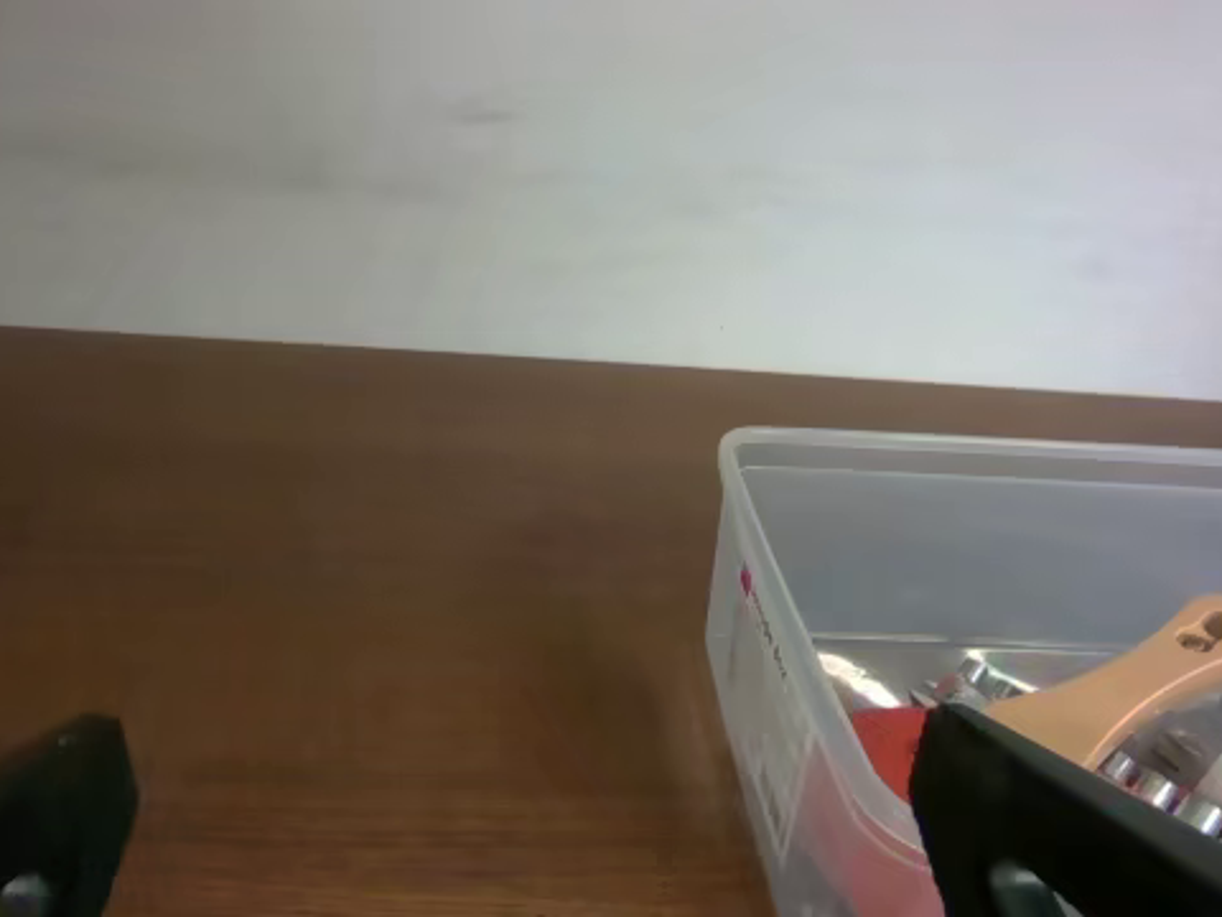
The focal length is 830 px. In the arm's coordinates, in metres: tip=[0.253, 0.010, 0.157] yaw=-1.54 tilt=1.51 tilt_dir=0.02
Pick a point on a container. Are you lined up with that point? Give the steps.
Container: pixel (925, 551)
Spot straight below the gripper: below the image
Offset right in the image ≈ 0.179 m
Offset up in the image ≈ 0.217 m
Image right, in the arm's axes = (cos(yaw), sin(yaw)) = (cos(-1.54), sin(-1.54)) = (0.031, -1.000)
Image up, in the arm's axes = (-sin(yaw), cos(yaw)) = (1.000, 0.031)
Move = offset right × image right + offset up × image up = 0.179 × (0.031, -1.000) + 0.217 × (1.000, 0.031) = (0.223, -0.172) m
New position = tip + move = (0.253, 0.010) + (0.223, -0.172) = (0.476, -0.162) m
Distance to move = √(0.223² + (-0.172)²) = 0.282 m
Lined up (within 0.02 m)? 0.282 ≥ 0.02, so no
